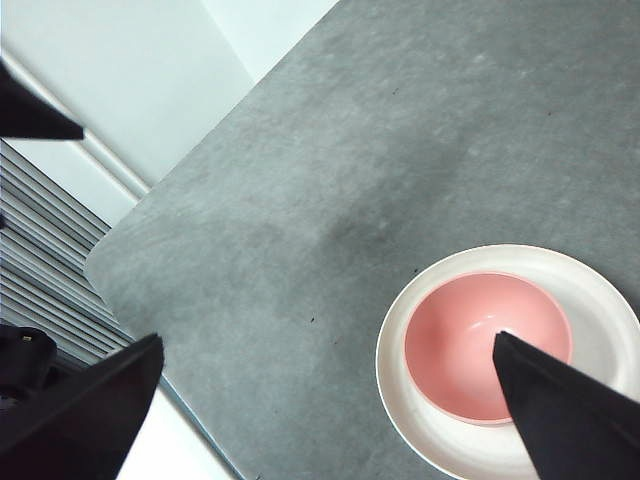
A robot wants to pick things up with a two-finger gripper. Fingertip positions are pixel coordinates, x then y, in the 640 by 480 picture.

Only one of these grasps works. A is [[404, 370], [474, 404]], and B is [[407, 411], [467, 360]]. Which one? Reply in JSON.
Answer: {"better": "B", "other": "slips"}

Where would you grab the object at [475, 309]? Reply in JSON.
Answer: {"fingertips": [[402, 379], [456, 358]]}

